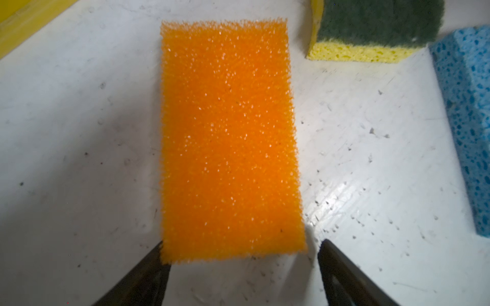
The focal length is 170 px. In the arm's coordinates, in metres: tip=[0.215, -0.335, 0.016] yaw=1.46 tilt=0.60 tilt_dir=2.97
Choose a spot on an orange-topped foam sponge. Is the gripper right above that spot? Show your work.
Orange-topped foam sponge: at (232, 199)
Where the gripper would land: (243, 242)
Error right in the image ≈ -0.006 m
Error up in the image ≈ 0.026 m
Image right, in the arm's axes = (cos(yaw), sin(yaw)) = (cos(1.46), sin(1.46)) = (0.111, 0.994)
Image up, in the arm's axes = (-sin(yaw), cos(yaw)) = (-0.994, 0.111)
Move = error right × image right + error up × image up = -0.006 × (0.111, 0.994) + 0.026 × (-0.994, 0.111) = (-0.027, -0.003) m
Goal = tip + move = (0.215, -0.335) + (-0.027, -0.003) = (0.188, -0.338) m
Length of the move = √((-0.027)² + (-0.003)²) = 0.027 m
Lined up (within 0.02 m)? 0.027 ≥ 0.02, so no
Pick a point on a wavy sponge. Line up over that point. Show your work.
Wavy sponge: at (368, 30)
Where the gripper would land: (243, 242)
Error right in the image ≈ 0.068 m
Error up in the image ≈ 0.110 m
Image right, in the arm's axes = (cos(yaw), sin(yaw)) = (cos(1.46), sin(1.46)) = (0.111, 0.994)
Image up, in the arm's axes = (-sin(yaw), cos(yaw)) = (-0.994, 0.111)
Move = error right × image right + error up × image up = 0.068 × (0.111, 0.994) + 0.110 × (-0.994, 0.111) = (-0.102, 0.080) m
Goal = tip + move = (0.215, -0.335) + (-0.102, 0.080) = (0.113, -0.255) m
Length of the move = √((-0.102)² + 0.080²) = 0.130 m
Already lined up (within 0.02 m)? 0.130 ≥ 0.02, so no
